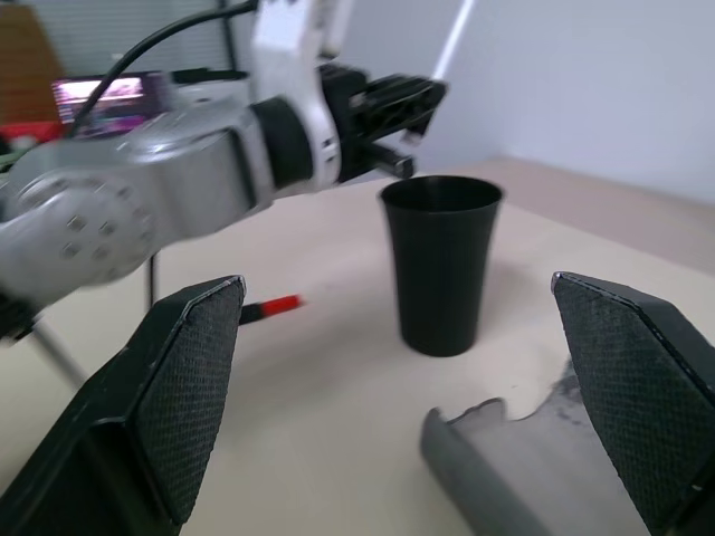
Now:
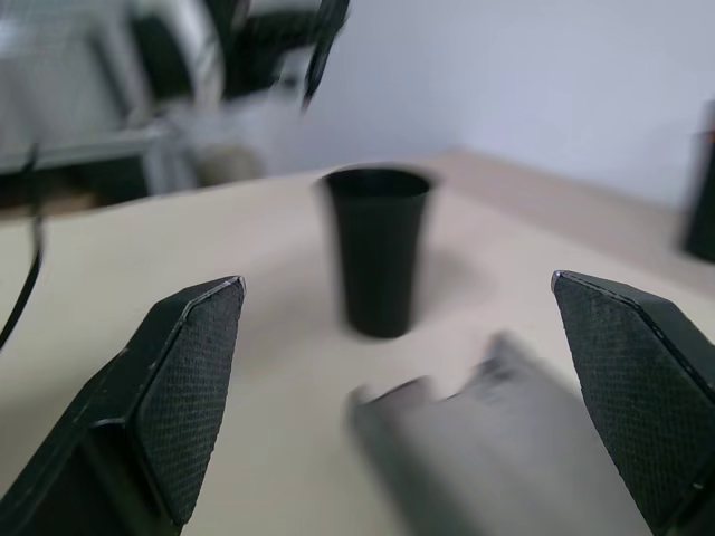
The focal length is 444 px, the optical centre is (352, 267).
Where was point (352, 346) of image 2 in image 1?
[416, 364]
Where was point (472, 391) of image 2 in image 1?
[547, 412]
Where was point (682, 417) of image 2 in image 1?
on the gripper
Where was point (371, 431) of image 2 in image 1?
[447, 455]
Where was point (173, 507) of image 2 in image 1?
on the gripper
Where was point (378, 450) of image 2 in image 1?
[455, 475]
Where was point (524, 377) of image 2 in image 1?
hidden
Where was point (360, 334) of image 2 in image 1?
[423, 353]
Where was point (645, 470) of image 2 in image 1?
on the gripper
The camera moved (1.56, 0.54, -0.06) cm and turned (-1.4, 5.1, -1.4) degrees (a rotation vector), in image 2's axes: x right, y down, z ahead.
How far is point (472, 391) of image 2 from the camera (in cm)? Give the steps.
Match in image 1: (547, 412)
Lens distortion: small
Corrected for the turn = (547, 412) rotated by (1.4, -5.1, 1.4) degrees = (497, 400)
Disparity in x = 497 - 472 = 25 px
Pixels from centre = 497 - 352 = 145 px
Depth = (focal length * move right - pixels from centre * move ahead) / disparity = (444 * 1.56 - 145 * (-0.06)) / 25 = (692.64 - (-8.7)) / 25 = 701.34 / 25 = 28.1 cm
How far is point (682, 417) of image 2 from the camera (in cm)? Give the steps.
Match in image 1: it moves with the camera, so can't triangulate
Estimated depth ~ 6.1 cm
